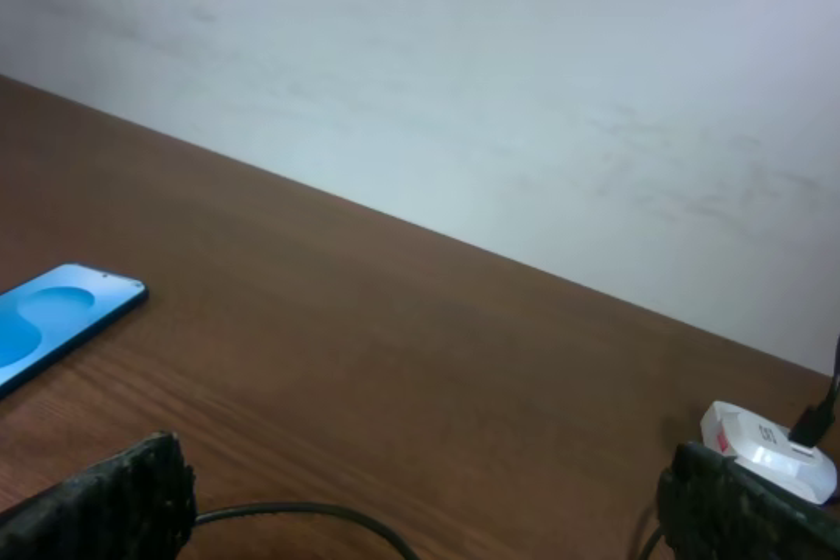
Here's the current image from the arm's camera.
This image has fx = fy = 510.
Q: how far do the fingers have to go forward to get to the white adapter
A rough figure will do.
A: Approx. 190 mm
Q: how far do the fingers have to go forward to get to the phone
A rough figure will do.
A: Approx. 206 mm
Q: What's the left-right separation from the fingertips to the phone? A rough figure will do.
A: 270 mm left
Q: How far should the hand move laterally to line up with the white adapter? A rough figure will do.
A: 205 mm right
